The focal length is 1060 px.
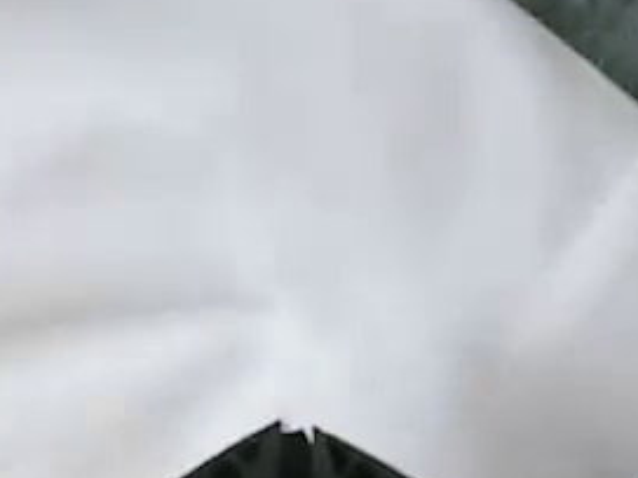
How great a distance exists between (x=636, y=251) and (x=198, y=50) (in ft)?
0.247

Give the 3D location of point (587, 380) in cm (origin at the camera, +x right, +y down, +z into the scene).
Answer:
(4.5, 2.4, 17.6)

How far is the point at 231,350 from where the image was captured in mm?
176

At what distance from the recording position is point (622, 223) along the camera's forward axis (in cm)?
16.9

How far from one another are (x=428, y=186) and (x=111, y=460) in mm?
72

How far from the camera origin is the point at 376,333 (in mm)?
174

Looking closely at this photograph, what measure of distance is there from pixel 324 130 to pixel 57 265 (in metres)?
0.048

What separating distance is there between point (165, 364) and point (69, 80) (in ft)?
0.157

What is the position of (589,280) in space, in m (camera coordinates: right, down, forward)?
(0.044, 0.007, 0.171)

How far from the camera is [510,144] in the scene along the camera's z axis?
165mm

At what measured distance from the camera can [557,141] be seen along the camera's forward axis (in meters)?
0.165

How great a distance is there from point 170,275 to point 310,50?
0.042 m

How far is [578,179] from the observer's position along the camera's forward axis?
0.545ft

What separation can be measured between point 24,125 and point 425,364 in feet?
0.241

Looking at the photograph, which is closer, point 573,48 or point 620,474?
point 573,48

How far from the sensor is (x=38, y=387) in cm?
17.8

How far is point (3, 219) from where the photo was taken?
0.555 ft

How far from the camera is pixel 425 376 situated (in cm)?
17.5

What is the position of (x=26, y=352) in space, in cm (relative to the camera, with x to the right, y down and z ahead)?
(-4.8, 1.9, 17.6)
